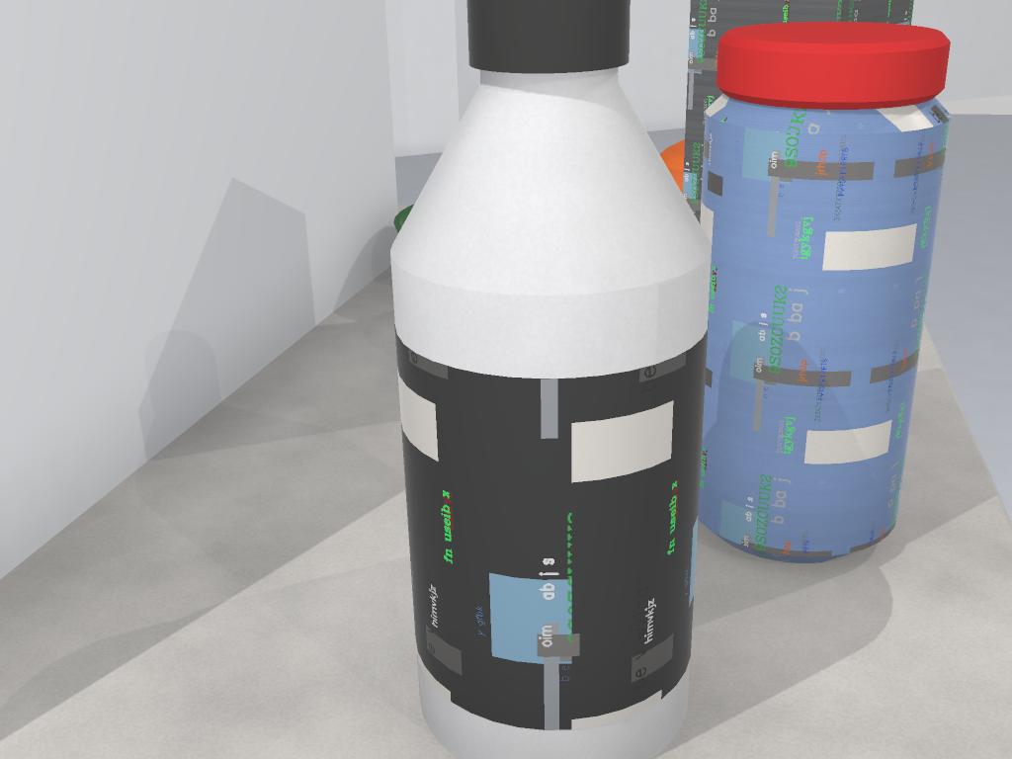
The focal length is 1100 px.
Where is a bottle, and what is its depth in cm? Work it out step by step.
Position in the image: (551, 402)
Edge pixels: (398, 379), (705, 379)
Span in pixels = 705 - 398 = 307 px
Real span ≈ 6.1 cm
Distance from the camera = focal length × real span / span in pixels = 1100 × 6.1 / 307 = 21.9 cm
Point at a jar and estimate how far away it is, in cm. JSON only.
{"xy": [816, 279], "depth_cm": 27.3}
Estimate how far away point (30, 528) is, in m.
0.324
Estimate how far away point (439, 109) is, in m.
4.028
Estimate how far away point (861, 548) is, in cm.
30.6
